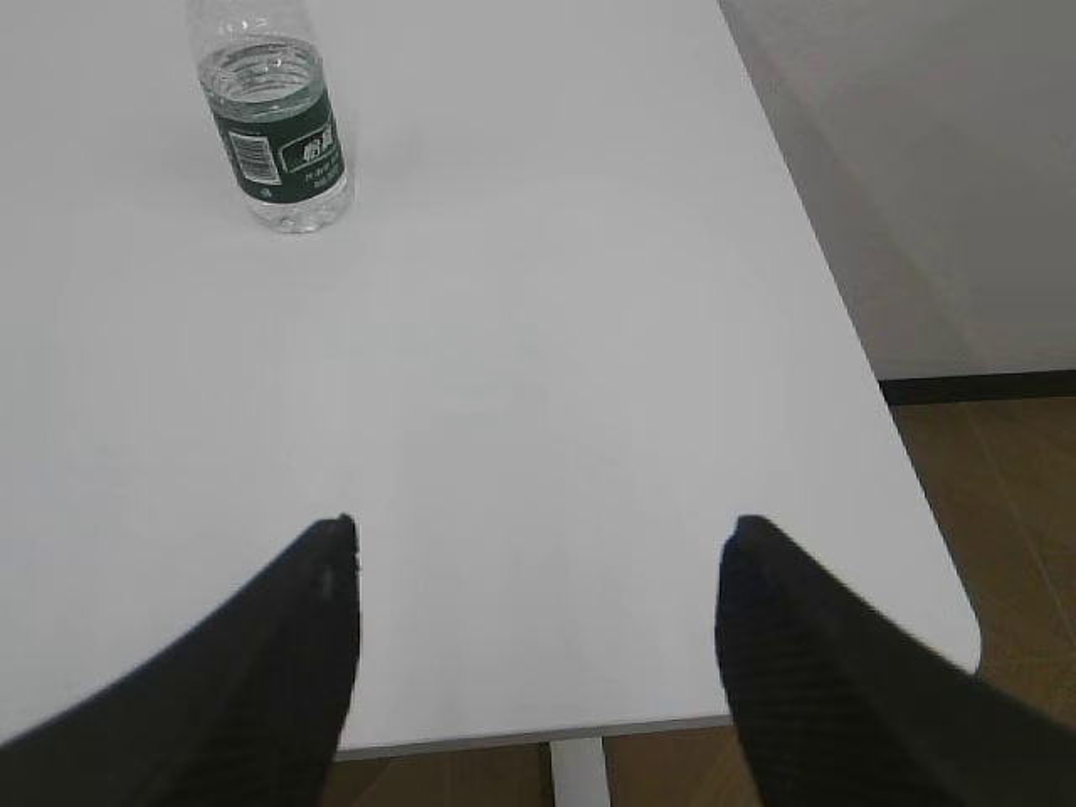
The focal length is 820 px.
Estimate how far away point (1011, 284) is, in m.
1.08
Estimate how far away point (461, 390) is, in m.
0.41
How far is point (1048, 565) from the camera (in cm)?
121.3
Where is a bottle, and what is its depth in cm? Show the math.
Location: (273, 123)
Edge pixels: (215, 125), (329, 96)
Span in the image = sqrt((329 - 215)^2 + (125 - 96)^2) = 118 px
Real span: about 5.8 cm
Distance from the camera = focal length * real span / span in the image = 820 * 5.8 / 118 = 40.3 cm
